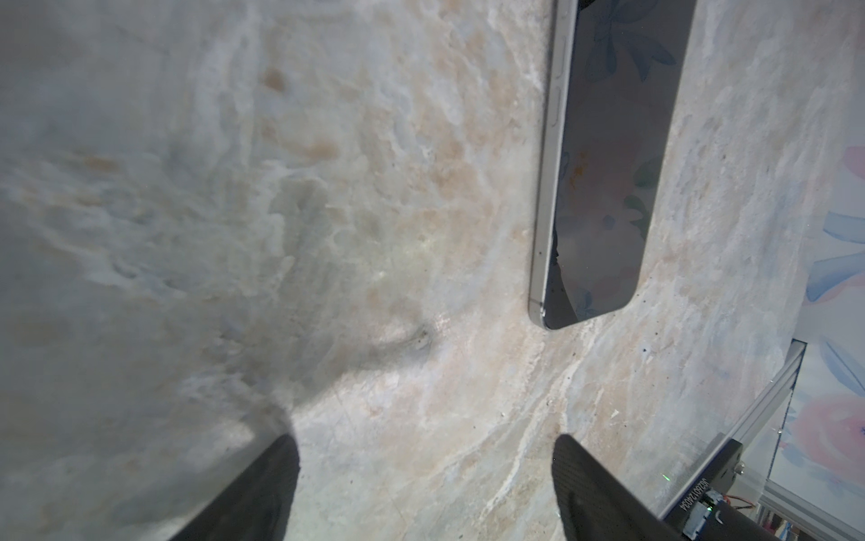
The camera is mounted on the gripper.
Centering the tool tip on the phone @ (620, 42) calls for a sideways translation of 0.07 metres right.
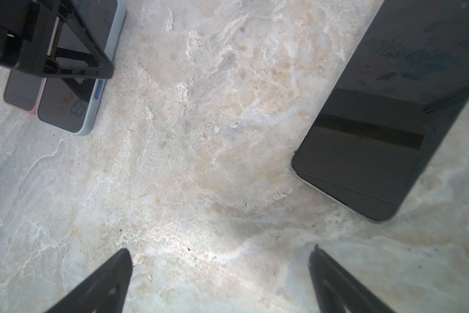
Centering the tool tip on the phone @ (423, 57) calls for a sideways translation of 0.13 metres right.
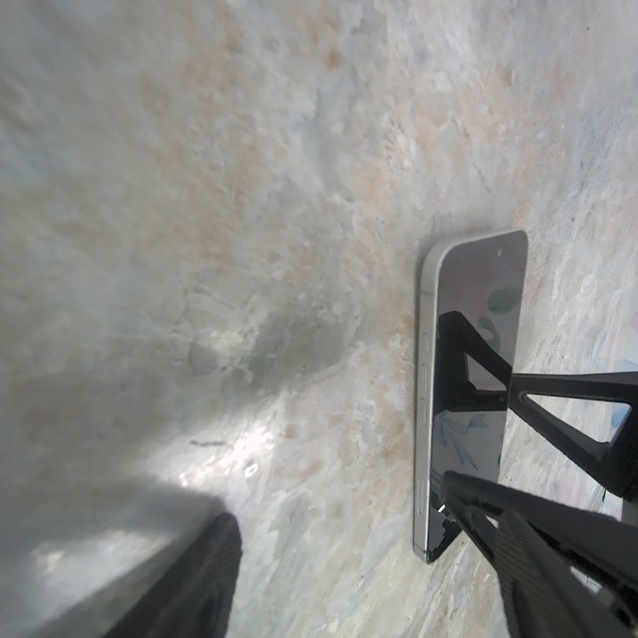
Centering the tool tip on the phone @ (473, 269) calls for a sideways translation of 0.04 metres right.
